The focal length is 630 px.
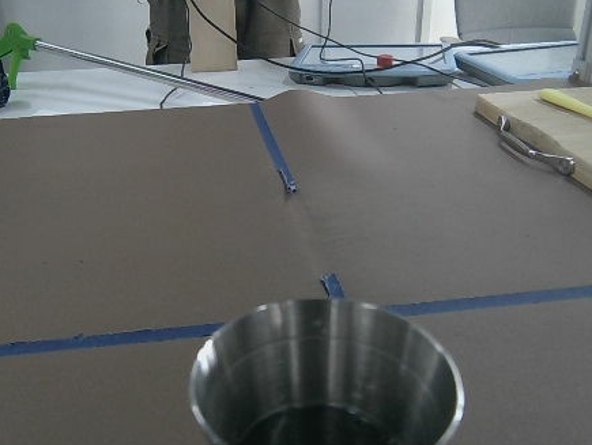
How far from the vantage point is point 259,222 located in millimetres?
425

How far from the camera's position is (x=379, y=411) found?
0.572 ft

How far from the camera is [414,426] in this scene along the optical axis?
16.6cm

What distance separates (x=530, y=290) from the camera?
1.151 ft

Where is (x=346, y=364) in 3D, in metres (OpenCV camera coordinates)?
(0.014, 0.039, 0.177)

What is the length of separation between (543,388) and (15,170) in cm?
42.4

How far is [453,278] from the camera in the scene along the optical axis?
362 mm

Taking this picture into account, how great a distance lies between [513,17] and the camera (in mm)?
2142

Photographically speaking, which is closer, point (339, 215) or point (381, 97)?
point (339, 215)

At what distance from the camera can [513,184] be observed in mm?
476

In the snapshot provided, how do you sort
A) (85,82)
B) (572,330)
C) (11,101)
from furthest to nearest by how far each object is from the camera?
(85,82)
(11,101)
(572,330)

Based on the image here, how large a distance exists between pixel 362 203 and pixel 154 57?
1.285m

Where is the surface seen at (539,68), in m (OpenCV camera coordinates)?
(0.407, -0.258, 1.081)

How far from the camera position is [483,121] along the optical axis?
0.610 m

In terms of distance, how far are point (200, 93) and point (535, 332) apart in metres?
0.744

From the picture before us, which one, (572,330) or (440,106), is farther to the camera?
(440,106)

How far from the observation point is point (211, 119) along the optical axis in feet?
2.057

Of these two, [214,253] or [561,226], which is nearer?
[214,253]

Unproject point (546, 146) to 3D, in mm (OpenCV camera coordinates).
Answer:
(200, -61, 520)

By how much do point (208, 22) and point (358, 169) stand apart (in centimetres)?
78.2

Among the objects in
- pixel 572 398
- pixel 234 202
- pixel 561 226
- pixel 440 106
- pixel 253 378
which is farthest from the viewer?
pixel 440 106

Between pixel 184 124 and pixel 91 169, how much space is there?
0.130 meters

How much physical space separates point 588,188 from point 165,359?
33.4 centimetres
